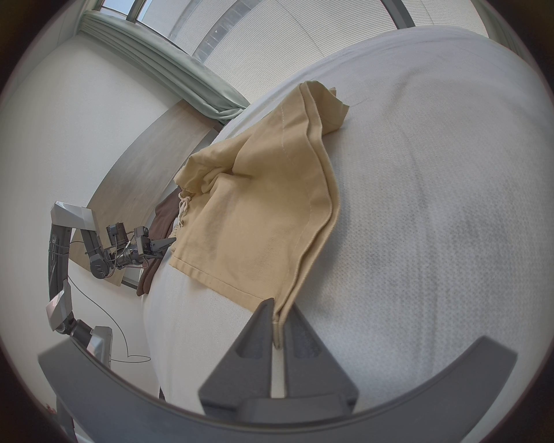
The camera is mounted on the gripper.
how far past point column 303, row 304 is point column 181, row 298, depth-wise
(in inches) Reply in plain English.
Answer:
Measured from the camera, point column 181, row 298 sits behind point column 303, row 304 by 4.2 inches.
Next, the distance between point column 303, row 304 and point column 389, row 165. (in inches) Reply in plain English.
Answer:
The distance of point column 303, row 304 from point column 389, row 165 is about 3.9 inches.
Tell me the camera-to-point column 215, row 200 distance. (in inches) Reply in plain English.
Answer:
Looking through the camera, point column 215, row 200 is about 7.0 inches away.
